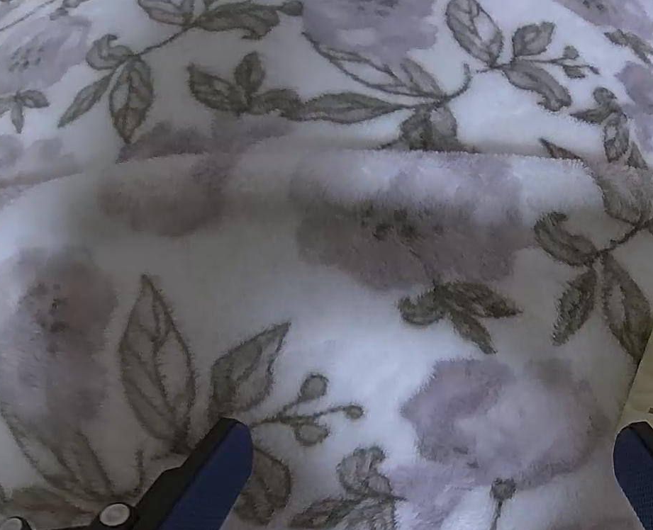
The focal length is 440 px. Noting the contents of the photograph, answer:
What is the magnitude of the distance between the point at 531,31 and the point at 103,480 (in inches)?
9.71

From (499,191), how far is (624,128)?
82mm

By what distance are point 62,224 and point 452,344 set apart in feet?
0.455

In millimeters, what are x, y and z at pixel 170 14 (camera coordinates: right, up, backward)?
(-77, 112, -166)

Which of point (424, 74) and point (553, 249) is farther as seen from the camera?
point (424, 74)

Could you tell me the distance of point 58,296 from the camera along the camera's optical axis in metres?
0.130

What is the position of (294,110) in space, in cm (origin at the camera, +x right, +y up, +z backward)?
(-1.3, 5.5, -15.0)

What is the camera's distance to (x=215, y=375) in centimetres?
12.5

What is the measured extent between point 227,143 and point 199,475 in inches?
4.15

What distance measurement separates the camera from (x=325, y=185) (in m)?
0.135

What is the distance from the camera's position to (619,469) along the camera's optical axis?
8.7 centimetres

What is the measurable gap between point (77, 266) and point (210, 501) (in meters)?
0.090

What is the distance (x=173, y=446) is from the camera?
11.9 cm

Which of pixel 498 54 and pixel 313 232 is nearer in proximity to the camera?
pixel 313 232

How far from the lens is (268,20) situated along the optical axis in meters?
0.164

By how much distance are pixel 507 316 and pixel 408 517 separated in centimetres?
7.1

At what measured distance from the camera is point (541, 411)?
0.121 metres

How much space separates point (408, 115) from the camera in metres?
0.150

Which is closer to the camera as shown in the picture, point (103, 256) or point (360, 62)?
point (103, 256)

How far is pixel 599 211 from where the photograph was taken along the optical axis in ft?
0.443

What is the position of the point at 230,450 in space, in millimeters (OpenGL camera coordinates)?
(-26, -46, -102)
